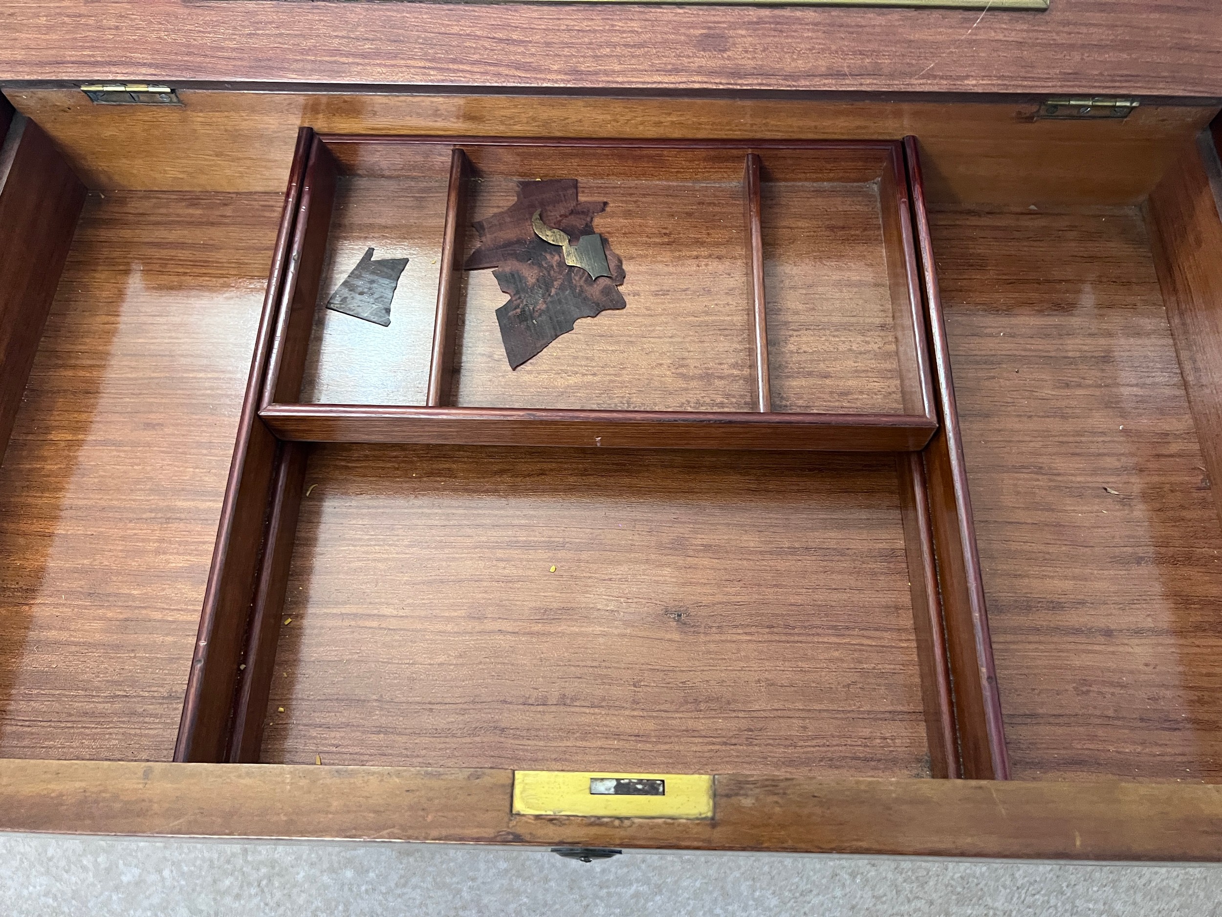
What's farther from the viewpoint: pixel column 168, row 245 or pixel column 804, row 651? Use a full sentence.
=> For pixel column 168, row 245 versus pixel column 804, row 651, the deeper object is pixel column 168, row 245.
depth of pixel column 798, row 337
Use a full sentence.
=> Pixel column 798, row 337 appears at a camera distance of 19.7 inches.
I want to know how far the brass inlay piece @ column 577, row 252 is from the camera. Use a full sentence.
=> The camera depth at the brass inlay piece @ column 577, row 252 is 20.4 inches.
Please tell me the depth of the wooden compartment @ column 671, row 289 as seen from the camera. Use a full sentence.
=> The depth of the wooden compartment @ column 671, row 289 is 20.2 inches.
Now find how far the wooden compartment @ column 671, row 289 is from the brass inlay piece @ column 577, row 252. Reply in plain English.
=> Straight-line distance, the brass inlay piece @ column 577, row 252 to the wooden compartment @ column 671, row 289: 1.9 inches.
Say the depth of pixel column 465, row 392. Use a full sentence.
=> Along the camera's viewing axis, pixel column 465, row 392 is 19.3 inches out.
